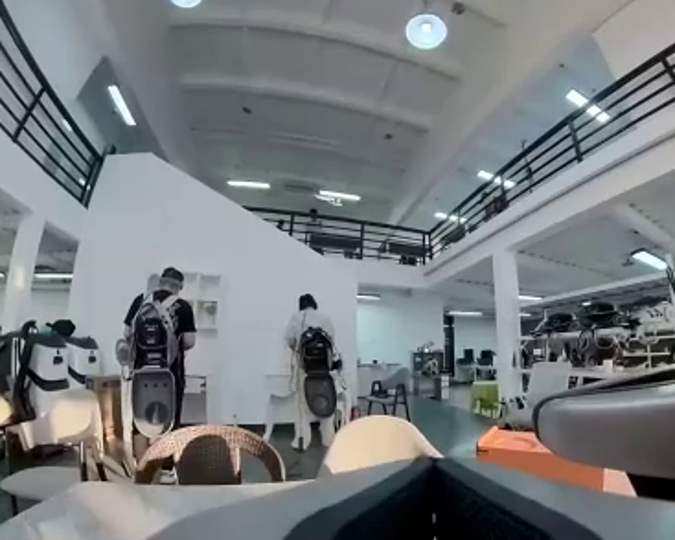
[request] Could you estimate how far the spot at pixel [653, 206] is from the camera?
[reply] 1.85 meters
[request] Find the distance between the spot at pixel [611, 225] and the camera.
[reply] 2.42 meters
[request] How far into the scene is the spot at pixel [646, 263], counting from the camera?
[reply] 2.40 meters
[request] Work out how far the spot at pixel [251, 100] is from the camera's viewpoint.
[reply] 5.89 meters
[request] Tell me which of the spot at pixel [508, 285] and the spot at pixel [388, 144] sits nearer to the lens.
[reply] the spot at pixel [508, 285]
[request] In this picture, how far from the camera is the spot at pixel [561, 208]?
[reply] 2.31 meters
